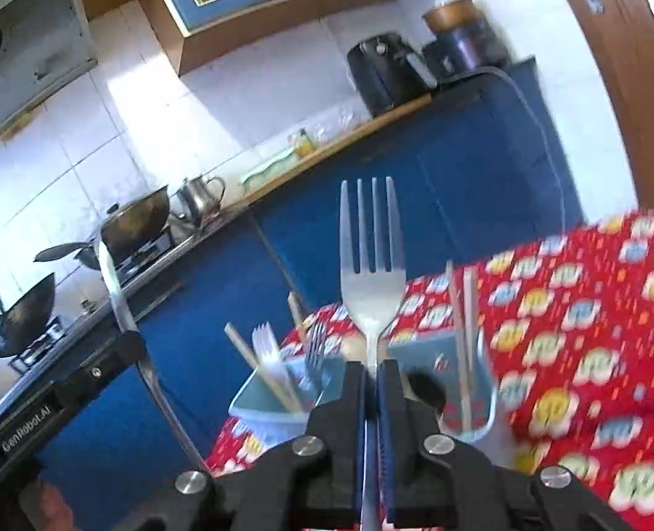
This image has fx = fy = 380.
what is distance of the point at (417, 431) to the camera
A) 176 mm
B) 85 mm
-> B
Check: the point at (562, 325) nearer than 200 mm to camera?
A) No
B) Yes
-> A
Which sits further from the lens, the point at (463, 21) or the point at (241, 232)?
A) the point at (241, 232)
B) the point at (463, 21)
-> B
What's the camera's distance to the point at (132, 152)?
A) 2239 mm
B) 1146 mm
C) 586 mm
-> B
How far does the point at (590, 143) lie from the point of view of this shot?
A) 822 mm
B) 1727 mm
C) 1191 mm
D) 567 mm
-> C
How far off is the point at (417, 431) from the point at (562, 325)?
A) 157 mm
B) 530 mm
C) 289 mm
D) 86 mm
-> C
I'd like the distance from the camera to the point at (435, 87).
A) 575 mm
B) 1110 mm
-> B
